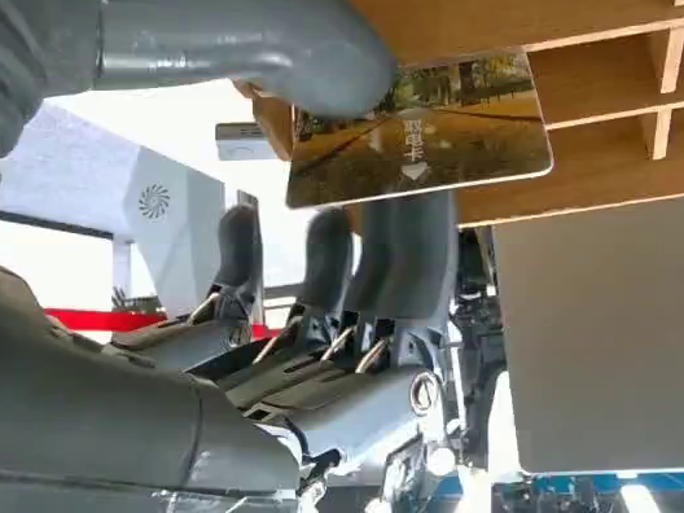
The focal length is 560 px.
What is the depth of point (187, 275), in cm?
139.8
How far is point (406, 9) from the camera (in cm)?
13.7
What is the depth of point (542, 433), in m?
0.275
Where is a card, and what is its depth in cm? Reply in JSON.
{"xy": [454, 134], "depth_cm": 12.1}
